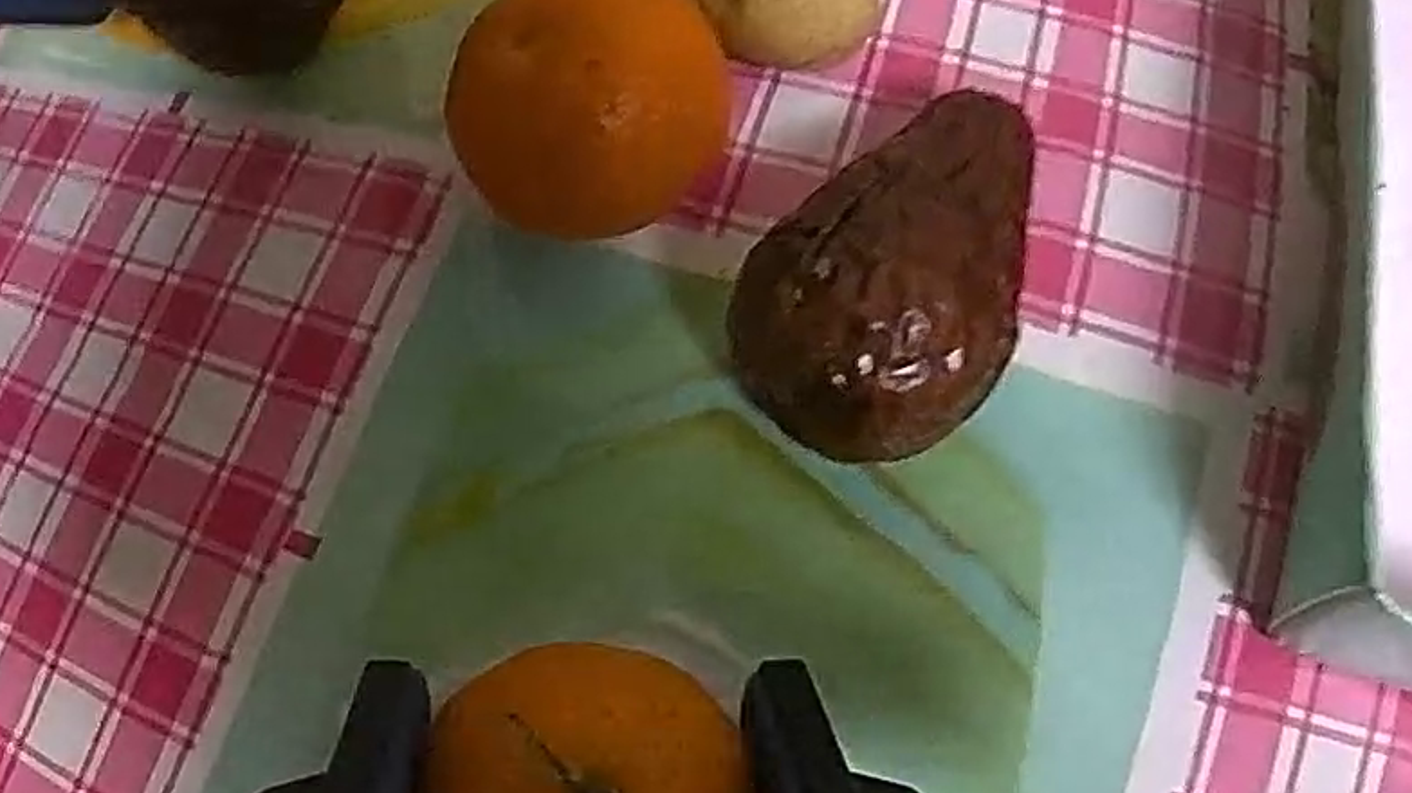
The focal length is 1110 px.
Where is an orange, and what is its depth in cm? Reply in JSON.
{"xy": [594, 78], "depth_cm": 12.8}
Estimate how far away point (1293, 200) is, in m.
0.133
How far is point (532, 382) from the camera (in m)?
0.147
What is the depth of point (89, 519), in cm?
15.3
